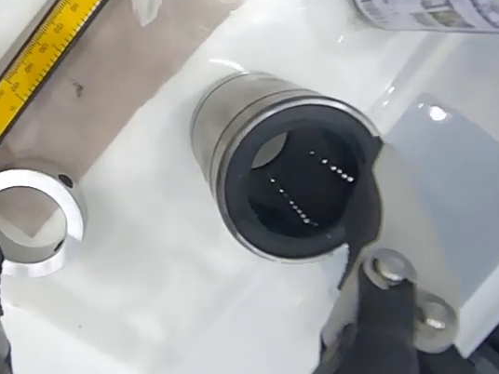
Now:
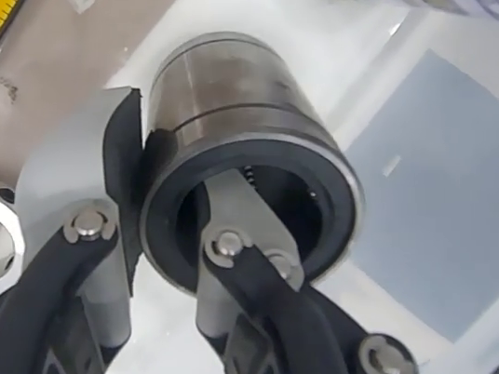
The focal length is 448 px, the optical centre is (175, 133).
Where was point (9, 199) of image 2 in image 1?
[68, 184]
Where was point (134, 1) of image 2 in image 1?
[189, 19]
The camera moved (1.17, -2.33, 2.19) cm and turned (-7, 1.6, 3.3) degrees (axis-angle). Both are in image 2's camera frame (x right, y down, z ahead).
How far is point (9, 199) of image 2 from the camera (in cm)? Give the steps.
Same point in image 1: (68, 184)
Lens distortion: small
With the camera's turn undone = (68, 184) rotated by (7, -1.6, -3.3) degrees = (57, 136)
Shift in y = 136 - 199 = -63 px
Pixels from centre = 136 - 133 = 3 px
Depth = (focal length * move down - pixels from centre * move ahead) / shift = (448 * (-2.33) - 3 * 2.19) / (-63) = (-1043.84 - 6.57) / (-63) = -1050.41 / (-63) = 16.7 cm
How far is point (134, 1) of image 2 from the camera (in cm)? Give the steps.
Same point in image 1: (189, 19)
Lens distortion: small
With the camera's turn undone = (189, 19) rotated by (7, -1.6, -3.3) degrees = (168, -42)
Shift in y = -42 - 1 = -43 px
Pixels from centre = -42 - 133 = -175 px
Depth = (focal length * move down - pixels from centre * move ahead) / shift = (448 * (-2.33) - (-175) * 2.19) / (-43) = (-1043.84 - (-383.25)) / (-43) = -660.59 / (-43) = 15.4 cm
